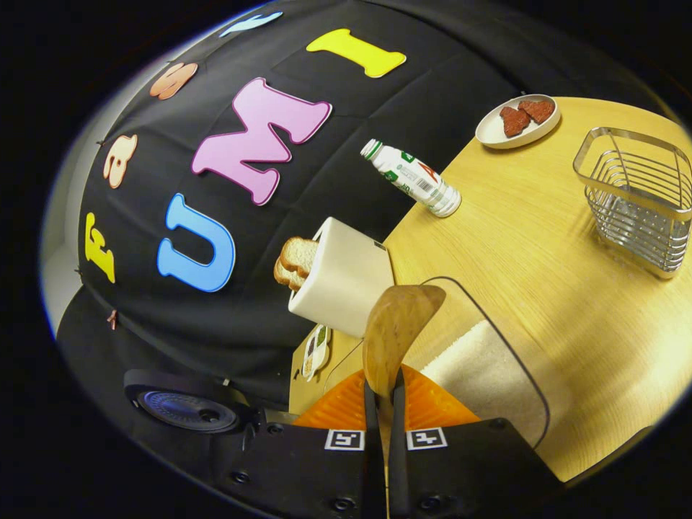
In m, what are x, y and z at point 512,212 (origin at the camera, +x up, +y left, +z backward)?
(0.075, -0.219, -0.246)

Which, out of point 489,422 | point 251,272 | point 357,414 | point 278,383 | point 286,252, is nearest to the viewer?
point 489,422

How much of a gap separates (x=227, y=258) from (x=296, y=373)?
46.6 cm

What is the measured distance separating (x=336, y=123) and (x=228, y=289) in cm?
68.8

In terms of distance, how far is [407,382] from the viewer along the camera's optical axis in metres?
0.103

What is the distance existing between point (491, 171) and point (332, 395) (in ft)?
1.394

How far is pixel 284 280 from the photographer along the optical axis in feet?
1.292

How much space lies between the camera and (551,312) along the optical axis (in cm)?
14.3

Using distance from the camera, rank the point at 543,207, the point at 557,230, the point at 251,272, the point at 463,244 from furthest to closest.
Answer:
the point at 251,272 > the point at 463,244 > the point at 543,207 > the point at 557,230

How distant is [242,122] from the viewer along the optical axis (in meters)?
0.509

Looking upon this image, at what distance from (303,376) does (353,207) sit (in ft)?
1.834

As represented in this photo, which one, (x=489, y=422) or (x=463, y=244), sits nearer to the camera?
(x=489, y=422)

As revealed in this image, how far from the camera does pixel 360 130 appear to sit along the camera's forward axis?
538 mm

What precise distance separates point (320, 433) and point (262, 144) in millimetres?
690

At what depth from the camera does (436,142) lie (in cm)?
54.8

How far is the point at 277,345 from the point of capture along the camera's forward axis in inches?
32.46

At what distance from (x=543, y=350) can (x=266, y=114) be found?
78.1 cm

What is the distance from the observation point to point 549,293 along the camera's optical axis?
154mm

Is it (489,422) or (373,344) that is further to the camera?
(373,344)

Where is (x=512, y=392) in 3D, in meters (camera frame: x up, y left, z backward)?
(-0.136, -0.140, -0.132)

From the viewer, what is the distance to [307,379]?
53.4 centimetres

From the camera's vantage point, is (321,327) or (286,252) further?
(321,327)

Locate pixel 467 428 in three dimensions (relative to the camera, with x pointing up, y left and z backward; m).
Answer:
(-0.070, -0.040, -0.053)
